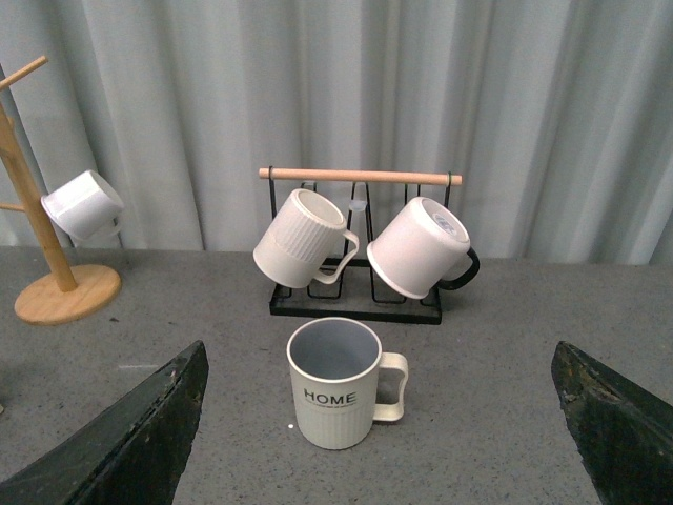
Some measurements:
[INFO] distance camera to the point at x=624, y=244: 0.68 m
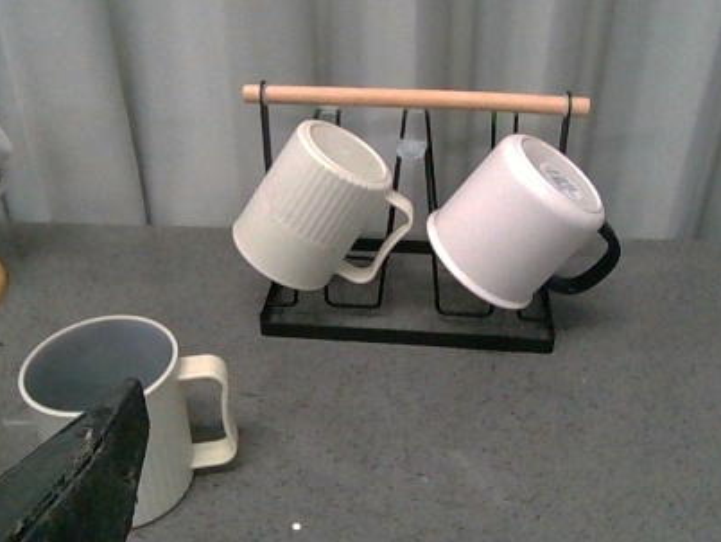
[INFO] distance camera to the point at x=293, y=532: 0.41 m
